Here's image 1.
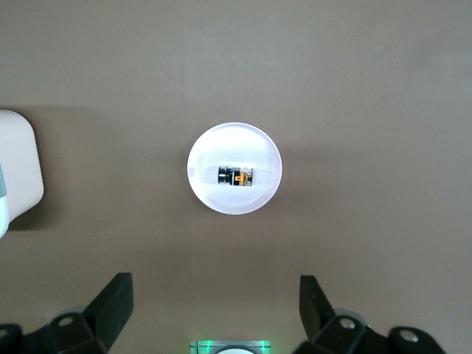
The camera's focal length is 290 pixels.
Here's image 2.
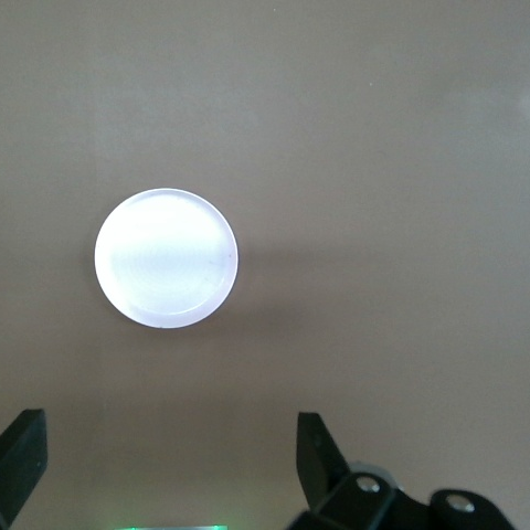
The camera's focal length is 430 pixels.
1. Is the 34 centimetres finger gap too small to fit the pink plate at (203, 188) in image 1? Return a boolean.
False
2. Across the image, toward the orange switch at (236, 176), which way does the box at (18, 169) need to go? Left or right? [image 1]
Right.
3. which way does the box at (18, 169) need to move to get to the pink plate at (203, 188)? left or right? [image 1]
Right.
